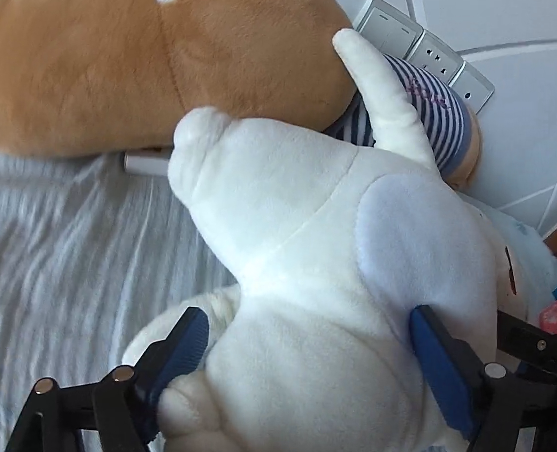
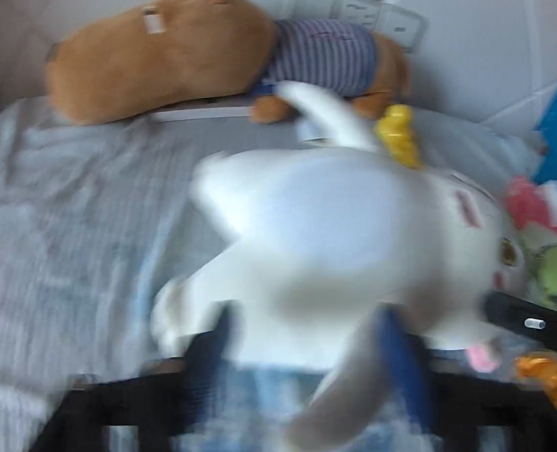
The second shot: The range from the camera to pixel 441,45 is 18.1 inches.
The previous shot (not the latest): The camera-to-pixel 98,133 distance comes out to 5.6 inches.
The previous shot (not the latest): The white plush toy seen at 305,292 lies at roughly 3.7 inches from the camera.
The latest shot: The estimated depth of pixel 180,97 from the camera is 12.5 inches.
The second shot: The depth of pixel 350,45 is 13.2 inches.
